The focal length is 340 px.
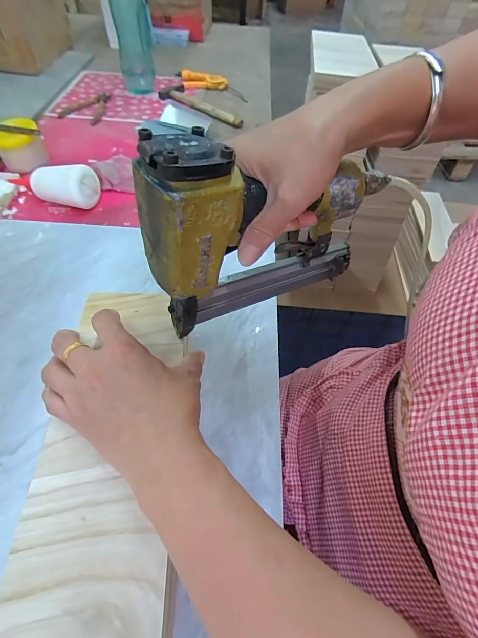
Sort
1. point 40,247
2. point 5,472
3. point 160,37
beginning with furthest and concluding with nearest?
point 160,37 → point 40,247 → point 5,472

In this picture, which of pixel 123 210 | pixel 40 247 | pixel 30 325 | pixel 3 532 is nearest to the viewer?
pixel 3 532

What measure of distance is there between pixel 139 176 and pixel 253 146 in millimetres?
83

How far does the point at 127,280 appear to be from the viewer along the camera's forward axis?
45.2 cm

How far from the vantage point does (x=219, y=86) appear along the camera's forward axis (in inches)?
35.35

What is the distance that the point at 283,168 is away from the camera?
0.757ft

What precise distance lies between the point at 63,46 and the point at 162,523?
1263 mm

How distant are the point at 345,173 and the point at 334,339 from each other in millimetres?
687

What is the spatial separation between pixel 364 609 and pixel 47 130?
0.917 meters

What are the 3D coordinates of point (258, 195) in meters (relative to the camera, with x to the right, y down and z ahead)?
(0.014, -0.089, 0.245)

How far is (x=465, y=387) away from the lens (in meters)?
0.147

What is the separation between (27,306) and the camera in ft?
1.369

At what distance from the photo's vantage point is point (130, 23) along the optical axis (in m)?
0.774

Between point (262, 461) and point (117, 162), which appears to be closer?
point (262, 461)

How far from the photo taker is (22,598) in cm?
20.4

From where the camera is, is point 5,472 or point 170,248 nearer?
point 170,248

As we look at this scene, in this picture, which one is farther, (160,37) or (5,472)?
(160,37)

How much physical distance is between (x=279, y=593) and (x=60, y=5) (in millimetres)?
1379

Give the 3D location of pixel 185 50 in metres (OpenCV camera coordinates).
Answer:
(-0.178, -0.897, 1.138)

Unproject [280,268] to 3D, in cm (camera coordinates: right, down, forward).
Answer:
(4.1, -5.0, 33.7)

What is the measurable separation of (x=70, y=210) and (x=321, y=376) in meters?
0.477

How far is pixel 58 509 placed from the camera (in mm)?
233

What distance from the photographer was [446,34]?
1.691m
